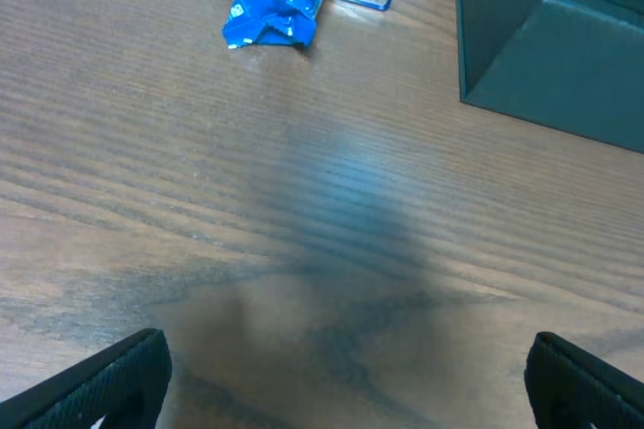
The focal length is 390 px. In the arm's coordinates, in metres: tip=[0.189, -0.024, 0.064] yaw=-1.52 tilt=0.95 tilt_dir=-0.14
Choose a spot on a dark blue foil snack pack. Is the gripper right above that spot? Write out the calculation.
Dark blue foil snack pack: at (268, 19)
Where the gripper would land: (294, 375)
Error right in the picture ~ -0.030 m
Error up in the picture ~ 0.192 m
Picture right, in the arm's axes = (cos(yaw), sin(yaw)) = (cos(-1.52), sin(-1.52)) = (0.051, -0.999)
Picture up, in the arm's axes = (-sin(yaw), cos(yaw)) = (0.999, 0.051)
Move = error right * picture right + error up * picture up = -0.030 * (0.051, -0.999) + 0.192 * (0.999, 0.051) = (0.190, 0.040) m
Goal = tip + move = (0.189, -0.024) + (0.190, 0.040) = (0.379, 0.016) m
Length of the move = sqrt(0.190**2 + 0.040**2) = 0.194 m
Lined up (within 0.02 m)? 0.194 >= 0.02, so no
